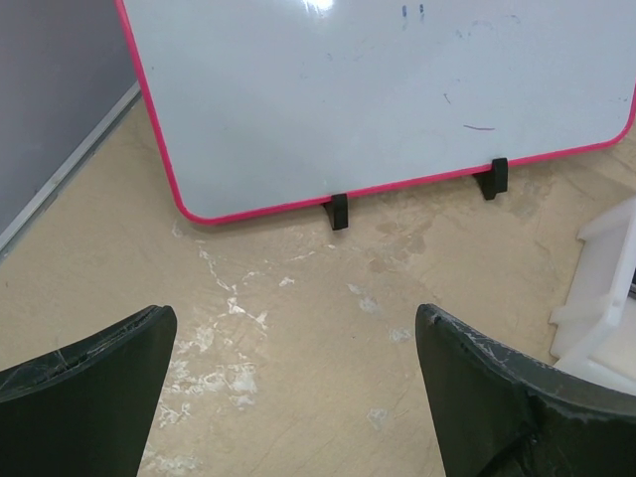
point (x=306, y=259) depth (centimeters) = 37.8
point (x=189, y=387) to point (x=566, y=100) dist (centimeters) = 39.9
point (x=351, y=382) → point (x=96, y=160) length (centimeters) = 30.4
